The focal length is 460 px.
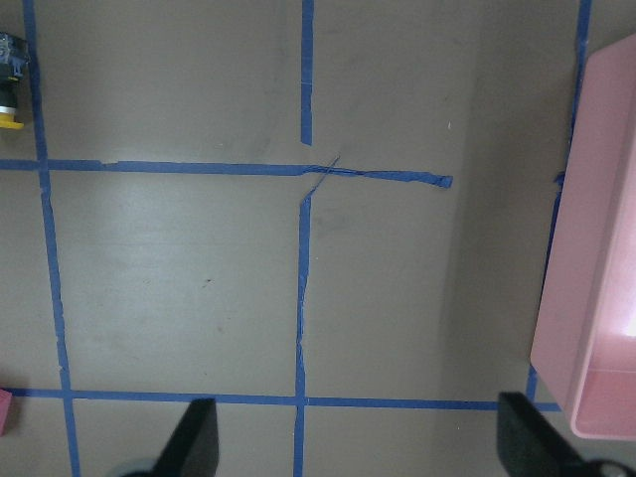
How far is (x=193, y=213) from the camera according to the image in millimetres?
434

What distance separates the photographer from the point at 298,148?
0.420 meters

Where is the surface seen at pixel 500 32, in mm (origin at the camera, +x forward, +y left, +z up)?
(397, -156, 180)

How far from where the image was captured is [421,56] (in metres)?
0.402

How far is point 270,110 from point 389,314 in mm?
224

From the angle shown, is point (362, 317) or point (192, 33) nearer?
point (192, 33)

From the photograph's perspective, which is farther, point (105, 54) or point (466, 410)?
point (466, 410)

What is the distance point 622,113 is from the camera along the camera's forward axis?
33.8cm

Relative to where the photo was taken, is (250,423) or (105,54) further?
(250,423)

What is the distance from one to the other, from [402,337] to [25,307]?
0.376 metres

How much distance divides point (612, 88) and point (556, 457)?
13.57 inches

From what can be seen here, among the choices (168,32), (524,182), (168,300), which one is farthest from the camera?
(168,300)

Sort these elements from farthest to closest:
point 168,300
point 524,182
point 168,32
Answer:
point 168,300 > point 524,182 > point 168,32

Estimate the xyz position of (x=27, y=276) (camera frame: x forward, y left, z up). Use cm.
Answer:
(44.9, 28.5, -3.6)

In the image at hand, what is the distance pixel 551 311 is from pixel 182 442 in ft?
1.302

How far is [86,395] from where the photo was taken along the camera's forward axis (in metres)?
0.476

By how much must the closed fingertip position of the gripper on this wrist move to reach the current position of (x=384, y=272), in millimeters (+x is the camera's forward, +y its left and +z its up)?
(285, -50, 26)

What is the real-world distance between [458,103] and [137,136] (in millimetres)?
290

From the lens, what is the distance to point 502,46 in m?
0.400

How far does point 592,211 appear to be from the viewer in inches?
14.49

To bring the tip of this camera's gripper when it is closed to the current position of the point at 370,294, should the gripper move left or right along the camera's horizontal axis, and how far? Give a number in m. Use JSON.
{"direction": "right", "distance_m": 0.037}

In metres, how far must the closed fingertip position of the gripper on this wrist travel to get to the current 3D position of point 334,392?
0.328

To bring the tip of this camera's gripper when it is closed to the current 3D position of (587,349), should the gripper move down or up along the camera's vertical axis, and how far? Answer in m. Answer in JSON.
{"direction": "down", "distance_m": 0.026}

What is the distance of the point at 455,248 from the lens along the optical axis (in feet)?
1.442

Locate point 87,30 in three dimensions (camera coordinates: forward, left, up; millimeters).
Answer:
(400, 201, 183)

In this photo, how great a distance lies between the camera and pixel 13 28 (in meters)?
0.400

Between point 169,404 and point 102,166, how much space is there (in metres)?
0.249
